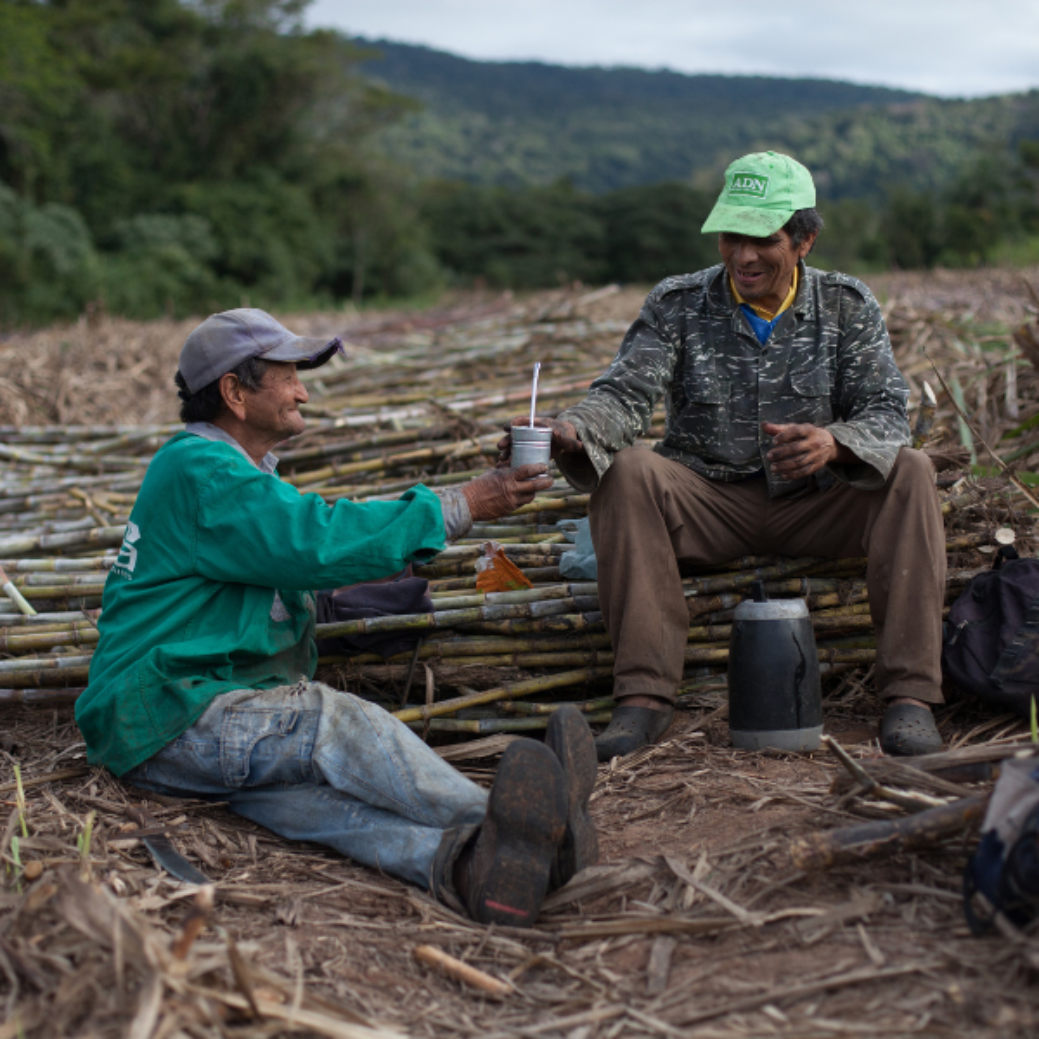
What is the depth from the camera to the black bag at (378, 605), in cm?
324.4
